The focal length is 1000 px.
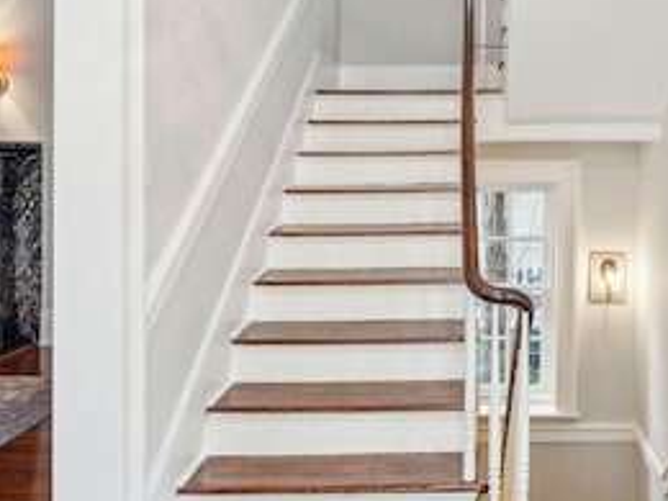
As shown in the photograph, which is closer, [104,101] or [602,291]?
[104,101]

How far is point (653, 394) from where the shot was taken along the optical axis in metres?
5.32

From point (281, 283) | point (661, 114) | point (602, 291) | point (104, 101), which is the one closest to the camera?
point (104, 101)

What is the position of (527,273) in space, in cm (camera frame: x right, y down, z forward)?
(120, 15, 612)

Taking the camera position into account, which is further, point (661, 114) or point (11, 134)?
point (11, 134)

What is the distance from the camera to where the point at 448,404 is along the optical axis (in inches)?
126

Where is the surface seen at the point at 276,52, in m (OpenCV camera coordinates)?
(-0.24, -0.85, 4.31)

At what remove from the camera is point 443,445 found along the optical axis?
3.21 metres

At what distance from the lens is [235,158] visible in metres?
3.65

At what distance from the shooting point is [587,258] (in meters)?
5.86

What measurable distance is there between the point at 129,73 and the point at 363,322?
157 centimetres

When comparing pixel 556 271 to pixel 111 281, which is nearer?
pixel 111 281

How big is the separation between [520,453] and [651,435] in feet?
9.42

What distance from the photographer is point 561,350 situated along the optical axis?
19.8ft

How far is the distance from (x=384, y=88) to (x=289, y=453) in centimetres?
338

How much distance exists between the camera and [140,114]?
260cm

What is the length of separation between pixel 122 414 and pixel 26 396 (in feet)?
7.86

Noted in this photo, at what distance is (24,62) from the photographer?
600 cm

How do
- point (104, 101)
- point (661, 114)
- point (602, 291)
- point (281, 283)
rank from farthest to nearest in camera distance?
1. point (602, 291)
2. point (661, 114)
3. point (281, 283)
4. point (104, 101)

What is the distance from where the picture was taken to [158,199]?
281cm

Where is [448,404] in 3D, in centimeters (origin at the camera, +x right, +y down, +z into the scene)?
(37, 49, 320)

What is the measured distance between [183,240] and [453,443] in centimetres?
105

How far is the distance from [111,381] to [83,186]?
49cm
